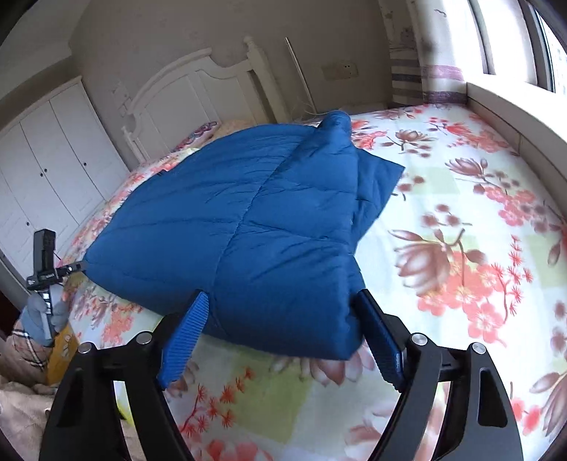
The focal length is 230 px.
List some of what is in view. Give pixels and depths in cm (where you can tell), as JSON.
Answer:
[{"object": "window ledge", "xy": [518, 113]}, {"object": "bedspread", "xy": [463, 220], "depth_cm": 15.4}, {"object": "white headboard", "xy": [192, 91], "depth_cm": 118.5}]

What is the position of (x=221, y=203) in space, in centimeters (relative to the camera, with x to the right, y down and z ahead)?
(-5.1, -2.3, 18.2)

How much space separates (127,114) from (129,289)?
2103 millimetres

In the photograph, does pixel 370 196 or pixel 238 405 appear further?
pixel 370 196

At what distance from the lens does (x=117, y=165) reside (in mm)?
1894

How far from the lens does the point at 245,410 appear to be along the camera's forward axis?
0.112 metres

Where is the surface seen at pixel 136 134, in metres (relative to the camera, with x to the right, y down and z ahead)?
(-1.306, -0.863, 1.574)

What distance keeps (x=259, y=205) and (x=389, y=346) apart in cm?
13.0

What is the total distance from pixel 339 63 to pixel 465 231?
111.7 cm

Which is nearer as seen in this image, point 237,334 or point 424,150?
point 237,334

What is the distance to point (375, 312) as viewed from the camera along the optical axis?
0.291 ft

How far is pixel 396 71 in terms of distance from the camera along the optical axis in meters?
0.623

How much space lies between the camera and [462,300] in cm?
11.1

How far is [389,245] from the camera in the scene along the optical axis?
171mm

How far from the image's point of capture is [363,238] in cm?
18.7

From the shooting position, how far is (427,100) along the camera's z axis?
36.5 cm

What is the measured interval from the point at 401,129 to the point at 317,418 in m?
0.404

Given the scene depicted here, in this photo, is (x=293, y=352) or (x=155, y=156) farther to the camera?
(x=155, y=156)
